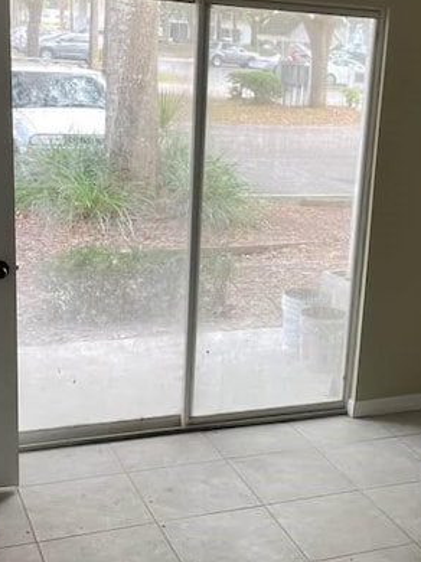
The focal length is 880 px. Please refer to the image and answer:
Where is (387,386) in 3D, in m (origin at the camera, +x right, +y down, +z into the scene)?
(0.90, 0.54, 4.41)

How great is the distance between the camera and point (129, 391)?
4.05 metres

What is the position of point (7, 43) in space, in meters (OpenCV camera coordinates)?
(-0.70, -0.83, 3.16)

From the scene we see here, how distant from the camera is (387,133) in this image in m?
4.04

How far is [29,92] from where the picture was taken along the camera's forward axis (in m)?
3.57

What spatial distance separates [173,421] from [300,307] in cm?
82

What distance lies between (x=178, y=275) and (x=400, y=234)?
43.5 inches

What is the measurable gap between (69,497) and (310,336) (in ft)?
4.73

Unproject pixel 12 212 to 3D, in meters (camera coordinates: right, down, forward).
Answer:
(-0.72, -0.25, 3.28)

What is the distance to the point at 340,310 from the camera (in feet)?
14.2

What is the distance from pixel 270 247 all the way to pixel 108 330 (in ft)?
2.74

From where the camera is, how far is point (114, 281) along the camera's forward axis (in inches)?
154

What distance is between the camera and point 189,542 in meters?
3.19

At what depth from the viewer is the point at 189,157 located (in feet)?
12.6

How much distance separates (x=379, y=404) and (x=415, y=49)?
175 cm

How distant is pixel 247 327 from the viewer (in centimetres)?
416

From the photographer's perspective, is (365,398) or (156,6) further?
(365,398)

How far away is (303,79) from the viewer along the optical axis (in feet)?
12.9

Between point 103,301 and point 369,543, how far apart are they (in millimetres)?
1547

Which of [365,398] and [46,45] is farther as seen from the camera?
[365,398]

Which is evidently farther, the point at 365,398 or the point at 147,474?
the point at 365,398
